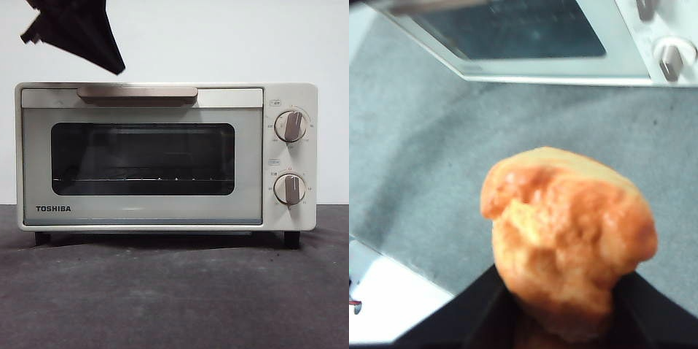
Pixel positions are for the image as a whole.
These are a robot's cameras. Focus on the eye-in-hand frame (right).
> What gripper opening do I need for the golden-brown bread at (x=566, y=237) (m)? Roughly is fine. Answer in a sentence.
Edge to edge, the golden-brown bread at (x=566, y=237) spans 0.04m.
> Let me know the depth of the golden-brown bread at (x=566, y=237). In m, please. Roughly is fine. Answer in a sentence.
From the viewpoint of this photo, the golden-brown bread at (x=566, y=237) is 0.08m away.
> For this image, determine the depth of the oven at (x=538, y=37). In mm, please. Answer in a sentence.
From the viewpoint of this photo, the oven at (x=538, y=37) is 337mm away.
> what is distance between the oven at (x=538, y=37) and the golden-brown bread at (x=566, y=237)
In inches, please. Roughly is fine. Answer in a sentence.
The actual distance between the oven at (x=538, y=37) and the golden-brown bread at (x=566, y=237) is close to 12in.
